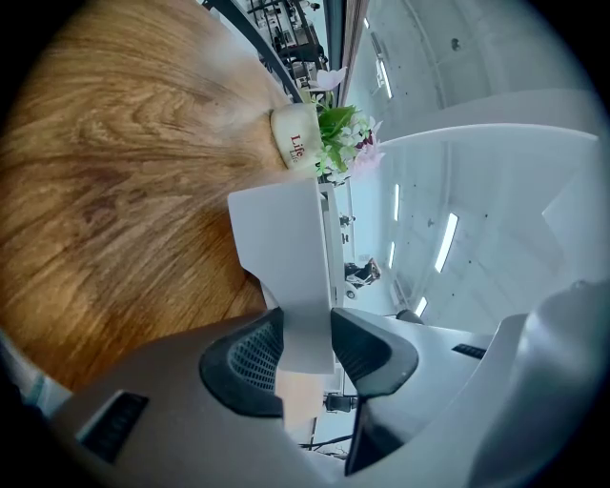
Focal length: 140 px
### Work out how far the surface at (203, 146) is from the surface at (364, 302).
610.4cm

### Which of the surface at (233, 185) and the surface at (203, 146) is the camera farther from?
The surface at (233, 185)

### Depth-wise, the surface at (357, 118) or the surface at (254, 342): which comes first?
The surface at (254, 342)

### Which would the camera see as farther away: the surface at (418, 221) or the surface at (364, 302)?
The surface at (364, 302)

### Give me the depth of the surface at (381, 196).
489.4cm

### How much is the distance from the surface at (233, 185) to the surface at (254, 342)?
12.0cm

